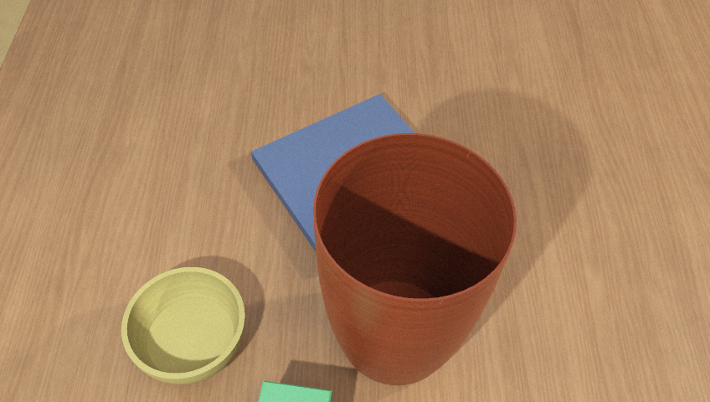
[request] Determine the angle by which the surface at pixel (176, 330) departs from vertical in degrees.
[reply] 90°.
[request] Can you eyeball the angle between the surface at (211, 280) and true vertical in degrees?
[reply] 7°.
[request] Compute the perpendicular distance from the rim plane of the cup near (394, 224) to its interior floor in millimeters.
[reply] 123mm.
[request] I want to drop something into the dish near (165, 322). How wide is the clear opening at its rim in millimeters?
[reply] 61mm.
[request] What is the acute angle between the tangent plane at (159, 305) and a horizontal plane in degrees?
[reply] 66°.
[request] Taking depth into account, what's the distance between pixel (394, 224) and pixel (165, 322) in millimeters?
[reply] 145mm.
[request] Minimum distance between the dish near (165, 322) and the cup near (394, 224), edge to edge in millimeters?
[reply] 46mm.
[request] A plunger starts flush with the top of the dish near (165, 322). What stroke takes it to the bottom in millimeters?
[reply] 22mm.
